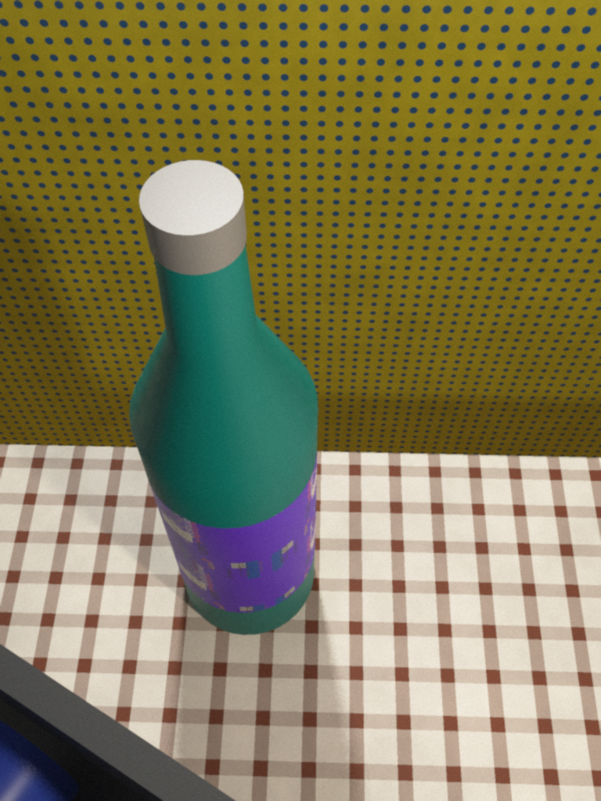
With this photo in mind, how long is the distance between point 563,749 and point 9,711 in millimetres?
295

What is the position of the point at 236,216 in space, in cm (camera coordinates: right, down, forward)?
(-1.8, -5.3, 24.3)

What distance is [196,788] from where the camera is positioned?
0.929ft

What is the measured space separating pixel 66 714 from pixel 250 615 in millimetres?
165

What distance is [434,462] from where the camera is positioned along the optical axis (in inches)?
21.21

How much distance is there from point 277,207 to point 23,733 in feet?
1.584

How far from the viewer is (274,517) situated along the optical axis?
1.174 feet

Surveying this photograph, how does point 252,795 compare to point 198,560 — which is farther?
point 252,795

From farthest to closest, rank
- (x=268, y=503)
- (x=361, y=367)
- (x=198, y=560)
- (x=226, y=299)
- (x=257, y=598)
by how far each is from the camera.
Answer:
(x=361, y=367)
(x=257, y=598)
(x=198, y=560)
(x=268, y=503)
(x=226, y=299)

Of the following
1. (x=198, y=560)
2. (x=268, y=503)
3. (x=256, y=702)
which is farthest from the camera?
(x=256, y=702)

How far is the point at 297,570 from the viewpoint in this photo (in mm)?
432

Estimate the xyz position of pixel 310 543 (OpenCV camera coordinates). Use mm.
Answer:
(5, 72, 429)

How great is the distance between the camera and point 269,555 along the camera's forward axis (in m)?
0.389

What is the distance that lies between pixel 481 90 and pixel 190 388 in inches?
17.96

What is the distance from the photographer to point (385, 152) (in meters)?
0.704

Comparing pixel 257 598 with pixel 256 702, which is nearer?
pixel 257 598

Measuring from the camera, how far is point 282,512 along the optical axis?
14.15 inches

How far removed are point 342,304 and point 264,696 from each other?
1.611 feet

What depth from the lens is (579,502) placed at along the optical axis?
0.524m

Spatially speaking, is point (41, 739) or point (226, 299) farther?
point (41, 739)

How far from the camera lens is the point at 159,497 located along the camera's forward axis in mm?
359

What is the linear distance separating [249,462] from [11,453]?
28.0 cm

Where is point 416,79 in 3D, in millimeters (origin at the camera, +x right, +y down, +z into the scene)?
(88, -242, 642)
